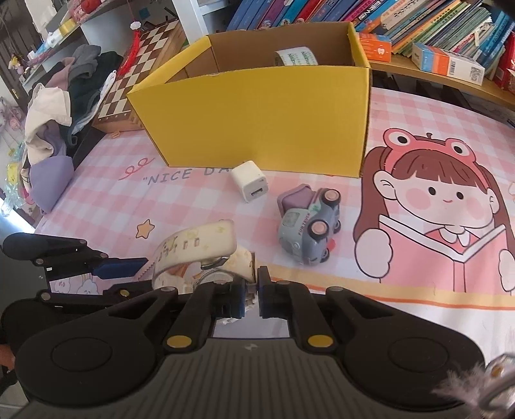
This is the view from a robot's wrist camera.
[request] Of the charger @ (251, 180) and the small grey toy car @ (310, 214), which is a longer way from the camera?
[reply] charger
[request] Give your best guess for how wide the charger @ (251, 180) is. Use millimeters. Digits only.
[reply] 26
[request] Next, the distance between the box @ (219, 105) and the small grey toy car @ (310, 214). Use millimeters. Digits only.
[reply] 124
